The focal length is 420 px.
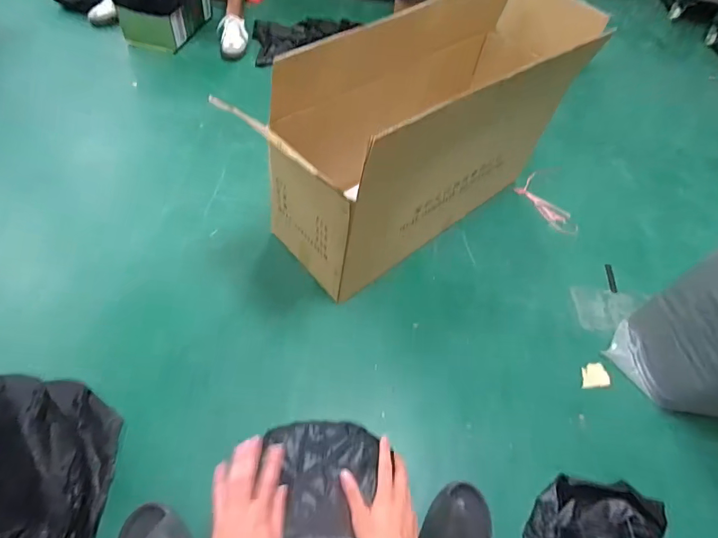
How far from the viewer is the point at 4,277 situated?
3.531 ft

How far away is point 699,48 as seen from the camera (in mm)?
2026

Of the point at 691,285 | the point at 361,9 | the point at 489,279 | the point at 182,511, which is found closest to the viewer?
the point at 182,511

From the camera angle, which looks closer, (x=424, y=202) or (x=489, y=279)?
(x=424, y=202)

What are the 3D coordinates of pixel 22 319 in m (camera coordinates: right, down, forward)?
(-0.845, 0.124, 1.028)

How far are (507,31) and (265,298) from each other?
1015mm

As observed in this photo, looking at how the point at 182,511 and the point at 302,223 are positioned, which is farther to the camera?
the point at 302,223

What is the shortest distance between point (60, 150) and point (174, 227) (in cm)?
50.0

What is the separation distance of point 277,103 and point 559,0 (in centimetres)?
81.1

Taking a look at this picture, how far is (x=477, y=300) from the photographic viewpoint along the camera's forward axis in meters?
1.155

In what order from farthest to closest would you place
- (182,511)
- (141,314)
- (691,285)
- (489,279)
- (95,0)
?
(95,0) → (489,279) → (141,314) → (691,285) → (182,511)

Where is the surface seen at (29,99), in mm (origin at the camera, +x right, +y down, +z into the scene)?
(-1144, -589, 1372)

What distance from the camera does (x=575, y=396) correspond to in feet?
3.360

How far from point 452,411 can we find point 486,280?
0.393 meters

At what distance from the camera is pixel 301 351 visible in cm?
100.2

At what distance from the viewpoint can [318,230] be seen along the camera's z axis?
3.108ft

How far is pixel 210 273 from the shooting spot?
1.133 metres

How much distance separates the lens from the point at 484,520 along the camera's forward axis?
0.840m

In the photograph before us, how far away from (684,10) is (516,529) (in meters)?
2.573

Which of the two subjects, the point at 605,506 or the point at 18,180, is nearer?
the point at 605,506

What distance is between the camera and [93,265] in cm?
115.2

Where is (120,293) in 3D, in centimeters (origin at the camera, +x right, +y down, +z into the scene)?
(-64.5, 6.4, 111.1)

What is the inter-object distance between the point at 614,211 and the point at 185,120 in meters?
1.426
